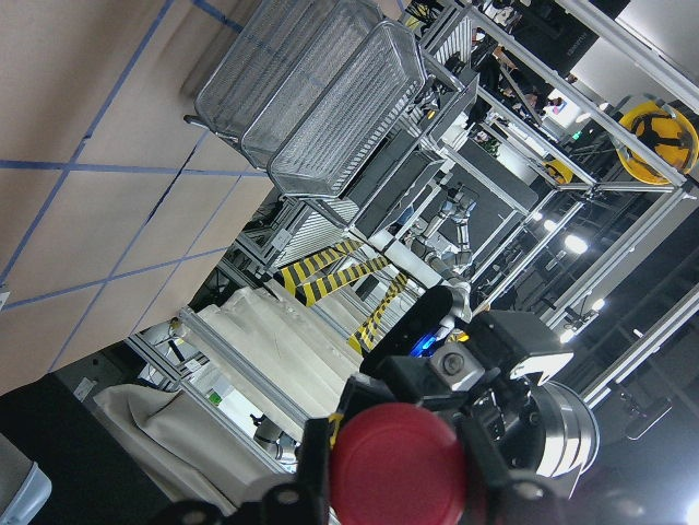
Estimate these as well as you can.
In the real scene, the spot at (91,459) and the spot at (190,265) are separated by 70.5 centimetres, point to point.
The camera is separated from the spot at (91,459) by 144.0 centimetres.
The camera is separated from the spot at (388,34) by 65.1 centimetres.
